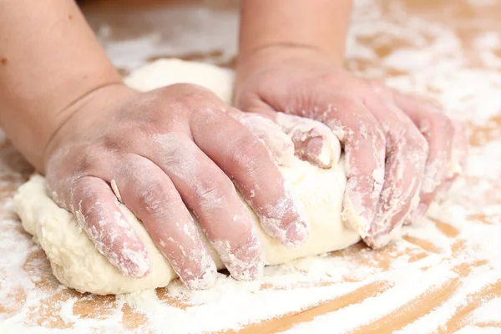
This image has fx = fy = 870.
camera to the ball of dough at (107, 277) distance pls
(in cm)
53.4
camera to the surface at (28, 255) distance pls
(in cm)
58.1
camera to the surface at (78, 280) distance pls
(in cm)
53.8
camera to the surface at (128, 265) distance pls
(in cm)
52.3
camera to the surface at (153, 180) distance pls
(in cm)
53.1
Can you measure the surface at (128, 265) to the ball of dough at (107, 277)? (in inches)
0.8
